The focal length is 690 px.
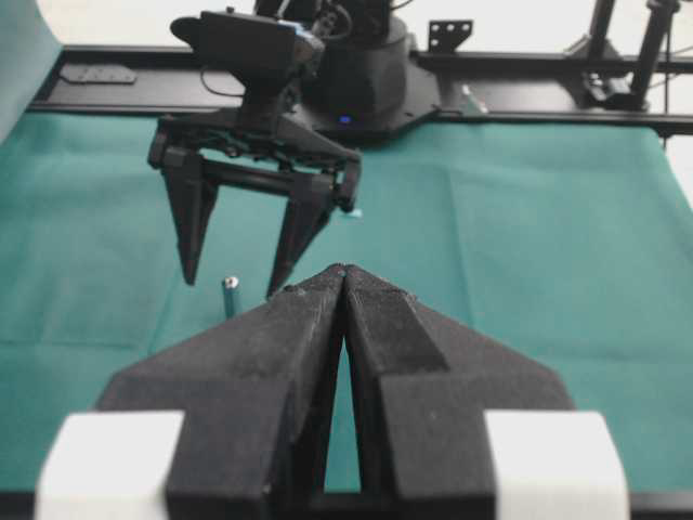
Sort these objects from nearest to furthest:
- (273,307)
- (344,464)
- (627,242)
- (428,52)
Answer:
(273,307)
(344,464)
(627,242)
(428,52)

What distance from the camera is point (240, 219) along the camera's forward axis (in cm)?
60.6

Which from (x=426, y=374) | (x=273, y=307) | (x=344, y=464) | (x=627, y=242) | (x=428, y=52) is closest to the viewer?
(x=426, y=374)

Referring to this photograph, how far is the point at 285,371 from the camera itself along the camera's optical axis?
66 mm

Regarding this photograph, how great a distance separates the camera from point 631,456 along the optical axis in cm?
43.1

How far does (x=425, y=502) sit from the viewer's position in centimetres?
4.9

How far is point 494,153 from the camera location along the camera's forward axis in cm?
70.6

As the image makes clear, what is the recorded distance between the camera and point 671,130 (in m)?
0.78

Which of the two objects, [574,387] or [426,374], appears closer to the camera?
[426,374]

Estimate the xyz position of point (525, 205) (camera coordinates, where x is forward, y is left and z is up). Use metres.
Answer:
(0.637, -0.177, 0.046)

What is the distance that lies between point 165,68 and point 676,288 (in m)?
0.62

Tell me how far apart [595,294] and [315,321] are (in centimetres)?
50.4

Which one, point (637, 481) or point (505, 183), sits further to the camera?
point (505, 183)

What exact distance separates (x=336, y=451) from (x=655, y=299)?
0.29 m

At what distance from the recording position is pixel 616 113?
0.77 meters

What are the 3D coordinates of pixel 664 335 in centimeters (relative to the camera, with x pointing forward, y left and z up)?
(51.3, -24.7, -6.0)

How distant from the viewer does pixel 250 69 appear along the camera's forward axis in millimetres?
417

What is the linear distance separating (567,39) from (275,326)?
937 mm

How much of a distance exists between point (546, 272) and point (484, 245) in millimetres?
56

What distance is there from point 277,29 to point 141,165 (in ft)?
1.00

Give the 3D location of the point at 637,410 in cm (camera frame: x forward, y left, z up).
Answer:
(46.0, -20.3, -10.4)

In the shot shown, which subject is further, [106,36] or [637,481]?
[106,36]

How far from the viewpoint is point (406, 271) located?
22.00 inches
